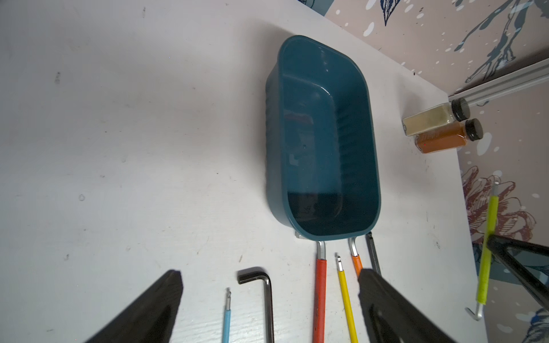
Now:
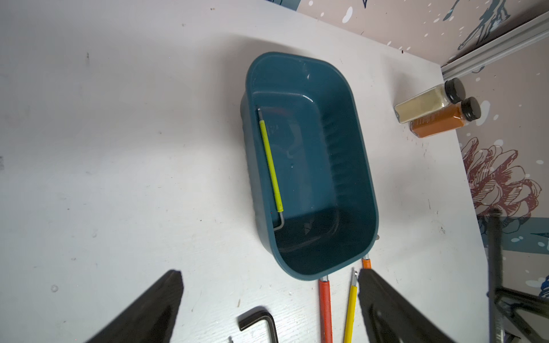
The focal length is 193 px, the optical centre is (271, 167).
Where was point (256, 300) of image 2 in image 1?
[257, 259]
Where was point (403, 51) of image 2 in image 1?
[415, 74]
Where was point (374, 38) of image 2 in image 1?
[389, 56]
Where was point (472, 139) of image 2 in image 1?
[472, 167]
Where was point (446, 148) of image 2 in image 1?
[447, 169]
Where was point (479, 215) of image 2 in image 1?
[474, 242]
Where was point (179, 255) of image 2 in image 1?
[193, 199]
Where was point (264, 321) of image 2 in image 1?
[261, 280]
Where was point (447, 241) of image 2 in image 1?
[441, 256]
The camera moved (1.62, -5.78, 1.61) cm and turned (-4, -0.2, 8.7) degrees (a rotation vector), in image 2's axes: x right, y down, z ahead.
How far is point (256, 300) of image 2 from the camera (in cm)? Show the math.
In image 1: (257, 259)
Lens distortion: small, but non-square pixels can throw off triangulation
Depth ≈ 23.7 cm
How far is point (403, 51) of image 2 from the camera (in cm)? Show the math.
In image 1: (415, 74)
Lens distortion: small, but non-square pixels can throw off triangulation
Depth ≈ 50.6 cm
